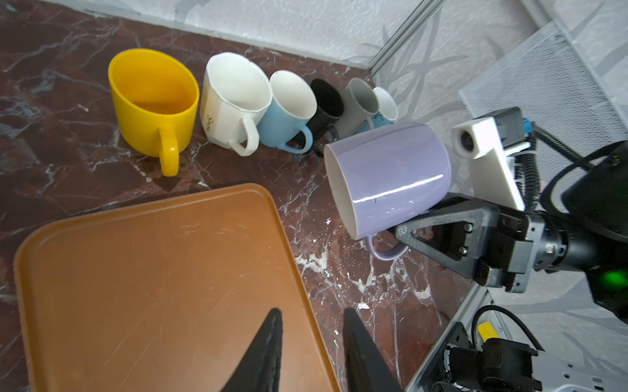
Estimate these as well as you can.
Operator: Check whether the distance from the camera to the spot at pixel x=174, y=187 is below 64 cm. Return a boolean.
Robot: True
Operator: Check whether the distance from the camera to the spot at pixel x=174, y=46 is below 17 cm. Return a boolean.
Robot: False
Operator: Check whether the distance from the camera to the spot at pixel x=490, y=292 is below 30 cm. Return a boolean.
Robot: False
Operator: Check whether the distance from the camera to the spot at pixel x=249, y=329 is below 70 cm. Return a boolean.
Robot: True
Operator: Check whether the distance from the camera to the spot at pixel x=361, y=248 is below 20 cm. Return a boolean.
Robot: False
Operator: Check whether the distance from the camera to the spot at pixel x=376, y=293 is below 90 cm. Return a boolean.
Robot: True
